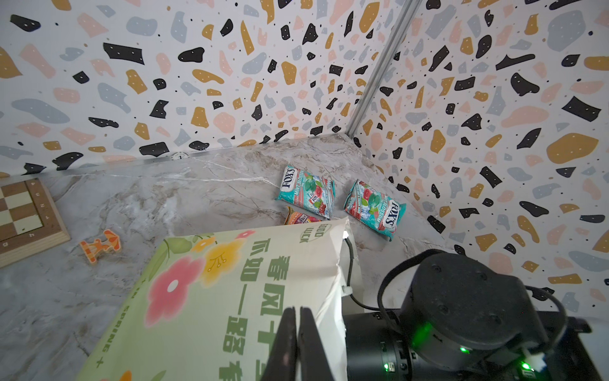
Query: Give me the range from the camera to point 111,117.
Result: about 0.423 m
Query: Along the viewing direction, how far away is point 256,66?
Result: about 0.503 m
Query: Tell me if point 395,123 is nearer to the camera than 1.4 m. (Y/N)
Result: Y
